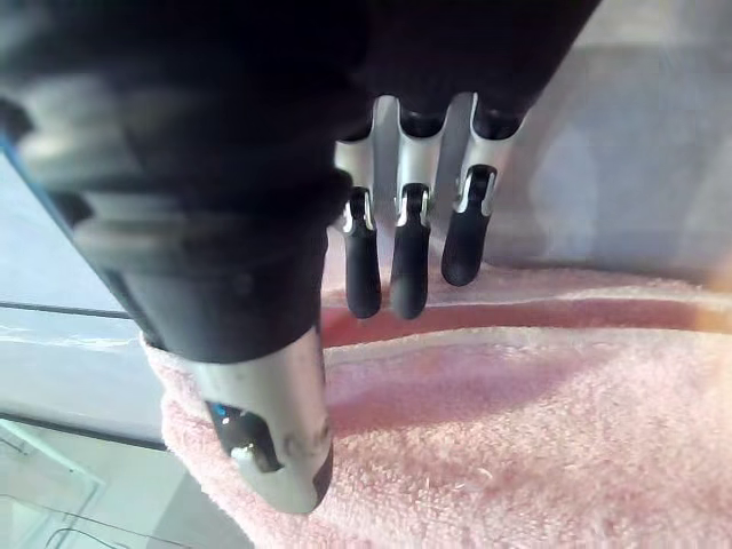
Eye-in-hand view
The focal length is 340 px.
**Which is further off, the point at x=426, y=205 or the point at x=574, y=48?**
the point at x=426, y=205

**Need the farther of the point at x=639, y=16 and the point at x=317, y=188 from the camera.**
the point at x=639, y=16

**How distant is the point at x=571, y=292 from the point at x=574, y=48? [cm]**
8.0 cm

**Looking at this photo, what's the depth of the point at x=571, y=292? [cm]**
12.9 cm

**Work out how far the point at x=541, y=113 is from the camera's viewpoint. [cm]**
9.7 cm

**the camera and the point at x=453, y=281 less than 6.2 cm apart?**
no

